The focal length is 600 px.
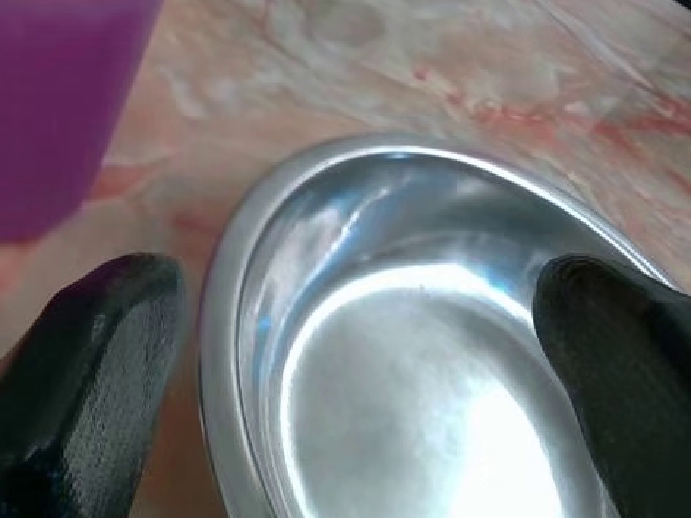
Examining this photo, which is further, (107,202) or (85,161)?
(107,202)

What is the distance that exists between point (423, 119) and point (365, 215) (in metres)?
0.135

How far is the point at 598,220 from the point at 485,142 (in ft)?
0.393

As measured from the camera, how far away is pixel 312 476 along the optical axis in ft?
0.507

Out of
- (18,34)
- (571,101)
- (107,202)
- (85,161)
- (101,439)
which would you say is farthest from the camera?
(571,101)

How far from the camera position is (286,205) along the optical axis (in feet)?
0.496

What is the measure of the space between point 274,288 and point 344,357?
39 millimetres

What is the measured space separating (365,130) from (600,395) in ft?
0.652

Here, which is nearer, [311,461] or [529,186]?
[311,461]

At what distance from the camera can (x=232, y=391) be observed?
0.113m

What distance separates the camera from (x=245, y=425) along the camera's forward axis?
11.0 cm

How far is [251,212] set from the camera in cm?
14.3

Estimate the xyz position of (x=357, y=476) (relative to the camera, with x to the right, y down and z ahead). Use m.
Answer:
(0.003, 0.057, 0.161)

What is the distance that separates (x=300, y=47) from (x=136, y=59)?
0.540 feet

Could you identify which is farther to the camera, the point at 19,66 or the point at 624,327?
the point at 19,66

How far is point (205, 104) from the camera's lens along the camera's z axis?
0.232m

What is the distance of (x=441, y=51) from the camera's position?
0.358 metres

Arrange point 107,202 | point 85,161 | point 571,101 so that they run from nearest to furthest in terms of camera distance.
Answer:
1. point 85,161
2. point 107,202
3. point 571,101

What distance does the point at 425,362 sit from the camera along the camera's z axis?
0.193 meters

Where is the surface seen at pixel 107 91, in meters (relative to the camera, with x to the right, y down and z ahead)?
(-0.054, -0.038, 0.132)

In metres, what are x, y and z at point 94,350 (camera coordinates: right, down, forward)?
(-0.028, 0.010, 0.066)

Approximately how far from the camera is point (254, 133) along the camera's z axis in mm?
233

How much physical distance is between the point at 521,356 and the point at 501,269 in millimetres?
31
